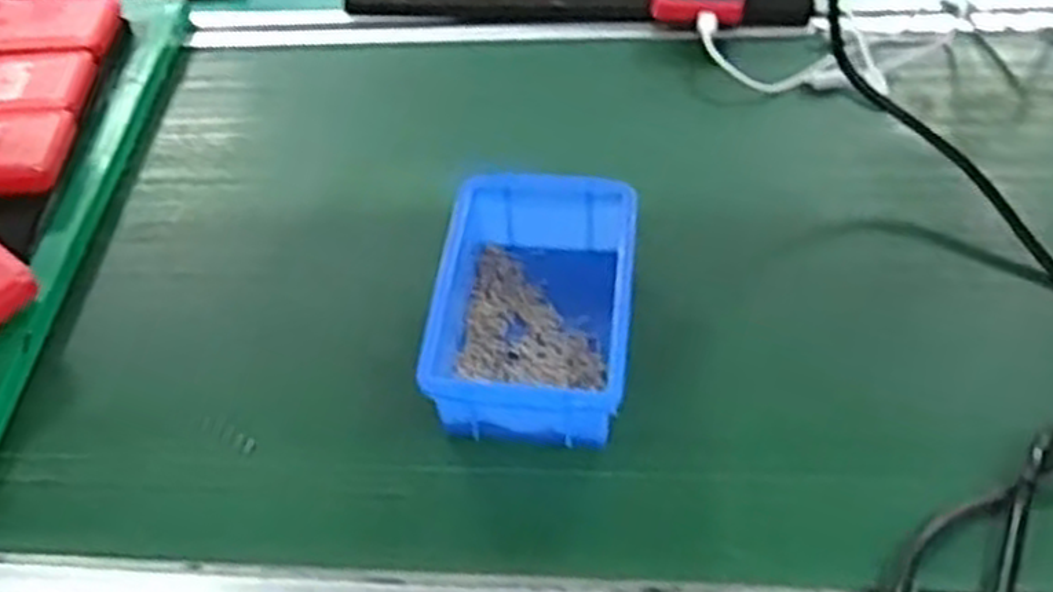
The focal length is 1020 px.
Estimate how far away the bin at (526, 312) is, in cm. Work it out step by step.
Edge pixels: (526, 174), (526, 441)
Physical span ~ 14.2 cm
Span in pixels = 441 - 174 = 267 px
Depth = focal length * physical span / span in pixels = 1020 * 14.2 / 267 = 54.2 cm
